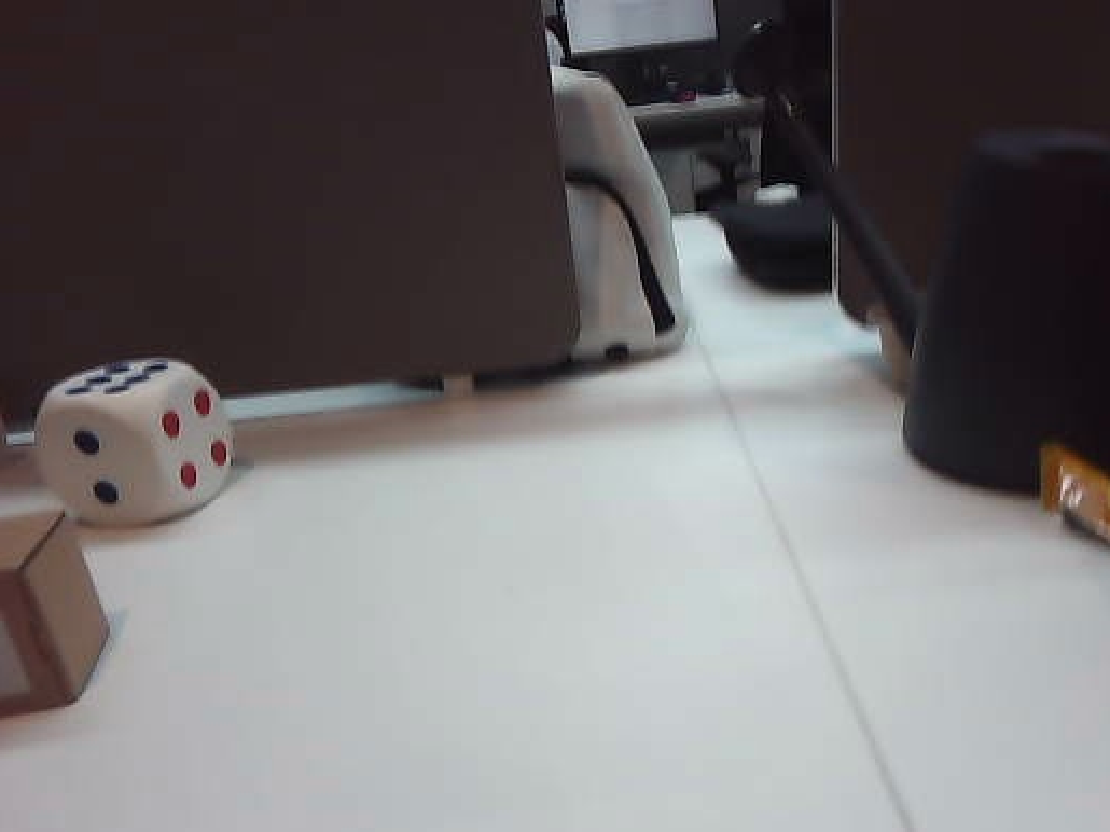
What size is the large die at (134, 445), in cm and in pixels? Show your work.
True span ≈ 10.5 cm
Edges: (108, 365), (160, 523)
Span in the image = √((160 − 108)² + (523 − 365)²) = 166 px
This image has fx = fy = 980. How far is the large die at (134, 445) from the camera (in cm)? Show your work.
Depth = focal length × true span / span in the image = 980 × 10.5 / 166 = 62.0 cm
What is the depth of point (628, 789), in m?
0.358
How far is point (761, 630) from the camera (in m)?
0.446
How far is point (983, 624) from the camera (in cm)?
43.8
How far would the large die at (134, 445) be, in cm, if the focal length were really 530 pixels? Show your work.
Depth = focal length × true span / span in the image = 530 × 10.5 / 166 = 33.5 cm
